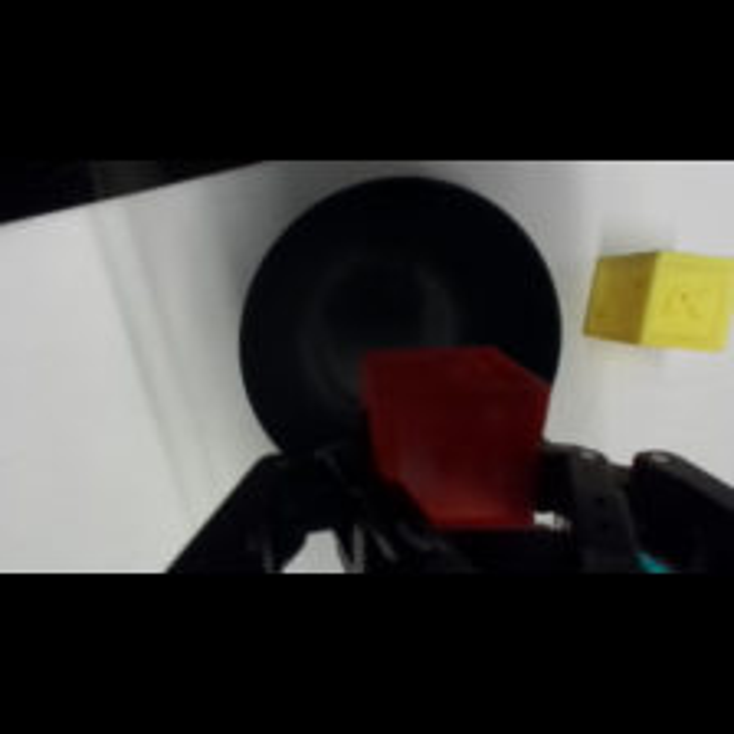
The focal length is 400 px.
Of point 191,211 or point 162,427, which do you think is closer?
point 191,211

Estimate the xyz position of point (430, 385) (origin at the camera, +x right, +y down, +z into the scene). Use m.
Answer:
(0.019, 0.004, 0.121)

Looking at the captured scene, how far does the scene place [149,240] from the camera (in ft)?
0.82

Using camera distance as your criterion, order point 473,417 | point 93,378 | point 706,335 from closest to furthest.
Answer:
point 473,417, point 706,335, point 93,378

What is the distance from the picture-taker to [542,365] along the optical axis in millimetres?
228

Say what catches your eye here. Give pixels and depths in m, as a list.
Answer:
- small red cube (453, 437): 0.119 m

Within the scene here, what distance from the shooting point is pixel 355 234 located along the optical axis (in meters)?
0.25

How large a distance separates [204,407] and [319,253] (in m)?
0.13

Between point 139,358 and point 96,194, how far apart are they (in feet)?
0.34

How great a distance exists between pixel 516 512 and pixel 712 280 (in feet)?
0.71

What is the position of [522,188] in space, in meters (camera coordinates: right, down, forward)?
(0.104, -0.124, 0.267)

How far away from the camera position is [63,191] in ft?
0.79

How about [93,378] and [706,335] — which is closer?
[706,335]

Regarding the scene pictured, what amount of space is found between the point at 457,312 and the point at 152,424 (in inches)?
8.79

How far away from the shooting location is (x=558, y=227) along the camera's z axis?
0.27 meters

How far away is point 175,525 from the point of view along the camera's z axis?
286 millimetres

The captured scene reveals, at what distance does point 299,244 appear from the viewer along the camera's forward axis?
8.76 inches

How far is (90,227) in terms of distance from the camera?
0.25 m
